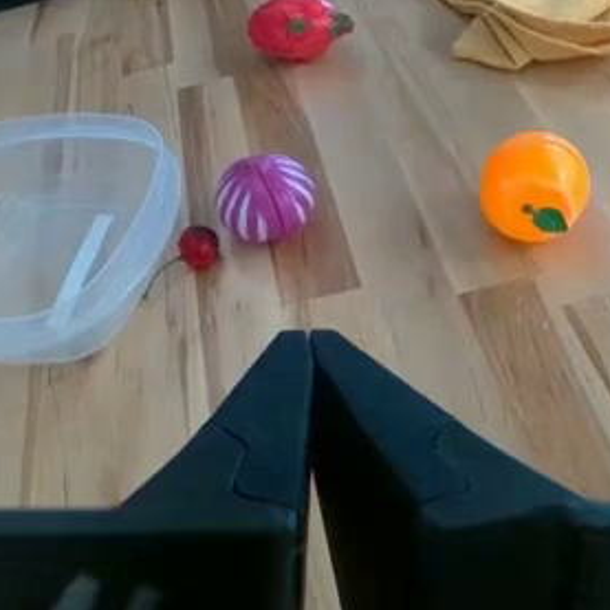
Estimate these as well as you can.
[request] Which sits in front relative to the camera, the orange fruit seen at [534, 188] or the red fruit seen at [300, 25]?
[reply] the orange fruit
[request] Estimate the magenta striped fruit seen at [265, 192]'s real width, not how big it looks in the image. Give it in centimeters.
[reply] 5.5 cm
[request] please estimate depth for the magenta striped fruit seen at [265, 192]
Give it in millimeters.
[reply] 399 mm
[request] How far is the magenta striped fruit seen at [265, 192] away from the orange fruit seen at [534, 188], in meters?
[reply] 0.139 m
